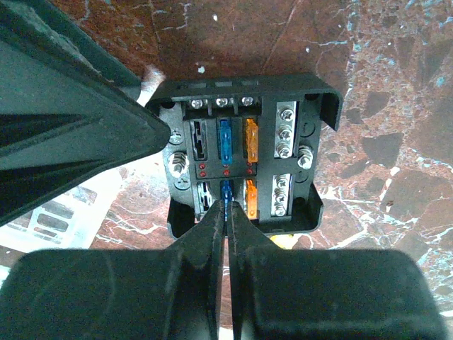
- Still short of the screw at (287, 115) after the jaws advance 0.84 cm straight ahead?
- Yes.
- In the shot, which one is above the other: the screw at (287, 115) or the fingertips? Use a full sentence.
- In the shot, the screw at (287, 115) is above the fingertips.
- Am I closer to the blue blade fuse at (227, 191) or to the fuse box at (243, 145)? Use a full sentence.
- The hand is nearer to either the blue blade fuse at (227, 191) or the fuse box, and that one is the blue blade fuse.
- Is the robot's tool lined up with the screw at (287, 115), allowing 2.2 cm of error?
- No.
